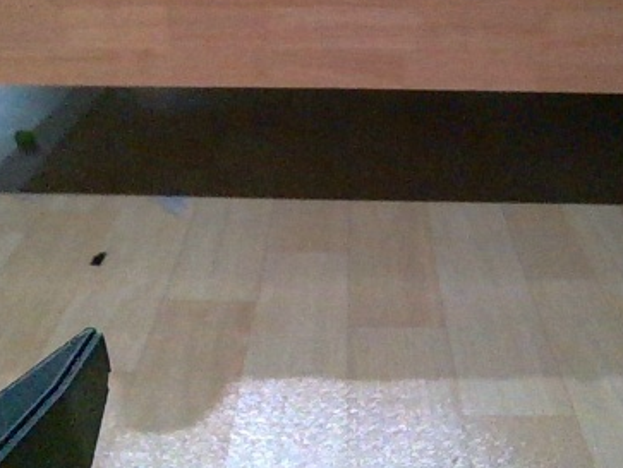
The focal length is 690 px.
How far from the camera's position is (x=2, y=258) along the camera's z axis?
105.0 centimetres

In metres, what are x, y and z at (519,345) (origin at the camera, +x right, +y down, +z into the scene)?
(0.267, 0.143, 0.875)

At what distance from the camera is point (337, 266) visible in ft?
3.335

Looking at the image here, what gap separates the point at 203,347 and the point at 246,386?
0.294 ft

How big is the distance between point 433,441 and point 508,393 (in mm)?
120

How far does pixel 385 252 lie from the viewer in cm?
104.0

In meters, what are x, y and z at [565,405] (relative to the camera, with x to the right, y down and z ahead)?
(0.296, 0.200, 0.791)

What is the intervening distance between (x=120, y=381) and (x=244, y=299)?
0.204 metres

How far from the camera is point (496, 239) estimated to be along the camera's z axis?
1060 millimetres

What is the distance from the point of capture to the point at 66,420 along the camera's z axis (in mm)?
89

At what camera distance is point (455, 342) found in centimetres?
88.5

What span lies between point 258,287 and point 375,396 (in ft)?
0.841

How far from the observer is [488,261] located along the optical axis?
3.339 ft

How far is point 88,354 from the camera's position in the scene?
9.6cm

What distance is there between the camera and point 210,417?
2.605 ft

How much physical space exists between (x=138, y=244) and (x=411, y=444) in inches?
21.32

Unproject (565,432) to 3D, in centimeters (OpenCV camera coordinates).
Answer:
(28.3, 22.1, 75.6)
